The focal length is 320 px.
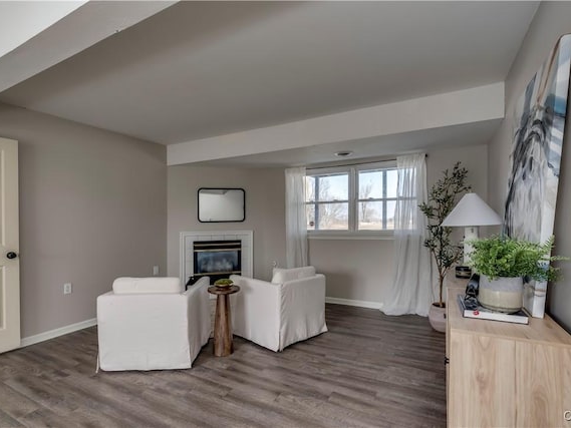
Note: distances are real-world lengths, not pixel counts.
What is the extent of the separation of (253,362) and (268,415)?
74cm

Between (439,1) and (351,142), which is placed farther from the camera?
(351,142)

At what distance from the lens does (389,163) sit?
14.3 ft

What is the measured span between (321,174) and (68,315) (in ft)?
12.2

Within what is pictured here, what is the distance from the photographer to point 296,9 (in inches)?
67.3

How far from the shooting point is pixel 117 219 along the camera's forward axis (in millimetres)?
4038

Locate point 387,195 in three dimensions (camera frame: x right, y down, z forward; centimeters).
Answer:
(143, -25, 442)

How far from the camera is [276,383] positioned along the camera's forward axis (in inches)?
93.9

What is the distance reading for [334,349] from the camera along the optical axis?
9.88 ft

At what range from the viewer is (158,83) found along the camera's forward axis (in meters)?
2.63

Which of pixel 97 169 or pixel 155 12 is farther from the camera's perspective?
pixel 97 169

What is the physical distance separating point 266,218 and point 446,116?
125 inches

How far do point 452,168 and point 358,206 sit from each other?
1.30 metres

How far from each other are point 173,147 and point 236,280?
2.55 metres

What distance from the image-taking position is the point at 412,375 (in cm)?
250

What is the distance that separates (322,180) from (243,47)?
3.04 m

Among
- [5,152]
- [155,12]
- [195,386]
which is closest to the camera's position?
[155,12]

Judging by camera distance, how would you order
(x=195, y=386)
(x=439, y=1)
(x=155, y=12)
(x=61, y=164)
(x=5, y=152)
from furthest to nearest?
(x=61, y=164)
(x=5, y=152)
(x=195, y=386)
(x=439, y=1)
(x=155, y=12)

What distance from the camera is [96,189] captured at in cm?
380

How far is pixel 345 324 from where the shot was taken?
3744 millimetres

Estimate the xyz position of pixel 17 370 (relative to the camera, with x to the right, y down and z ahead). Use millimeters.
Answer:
(-2219, 1297, 2594)

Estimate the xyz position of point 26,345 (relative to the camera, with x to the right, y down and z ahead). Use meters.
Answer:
(-2.55, 1.30, 3.09)

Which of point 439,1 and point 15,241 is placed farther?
point 15,241
